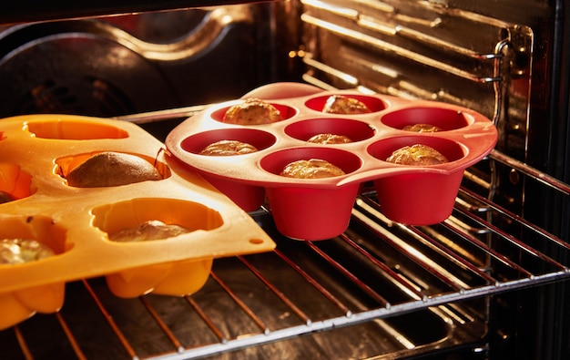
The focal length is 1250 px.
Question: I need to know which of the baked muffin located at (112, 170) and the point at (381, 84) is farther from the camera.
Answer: the point at (381, 84)

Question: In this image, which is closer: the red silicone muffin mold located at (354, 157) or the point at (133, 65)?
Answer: the red silicone muffin mold located at (354, 157)

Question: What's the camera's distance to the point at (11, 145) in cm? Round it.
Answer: 92 cm

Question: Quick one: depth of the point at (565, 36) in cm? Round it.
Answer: 86 cm

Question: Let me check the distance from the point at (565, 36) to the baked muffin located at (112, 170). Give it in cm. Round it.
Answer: 33 cm

